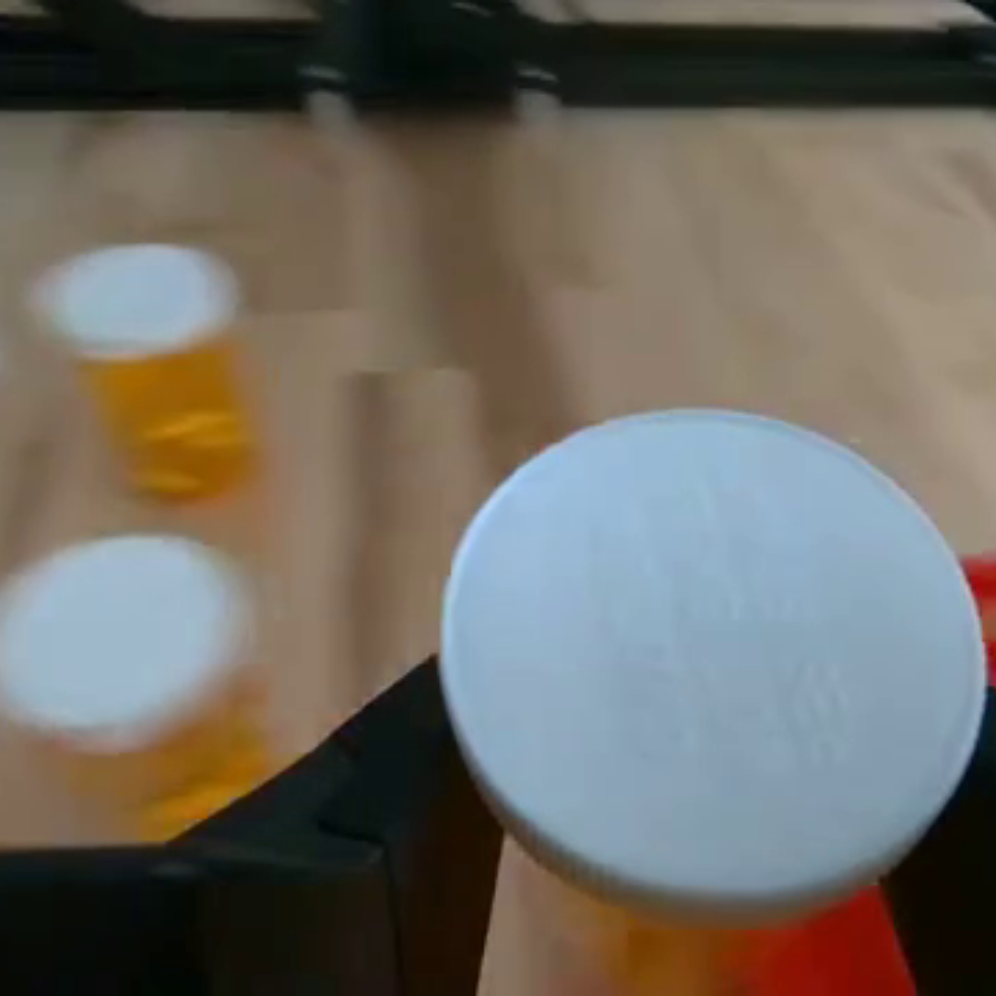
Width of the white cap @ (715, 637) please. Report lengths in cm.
4.3 cm

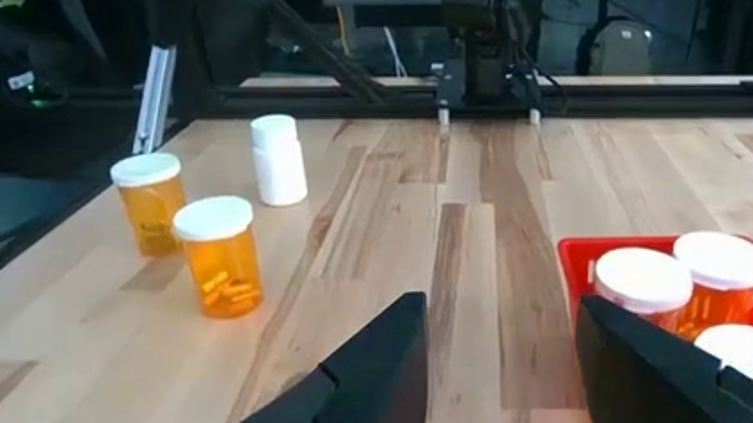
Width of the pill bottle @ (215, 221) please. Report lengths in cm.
3.8 cm

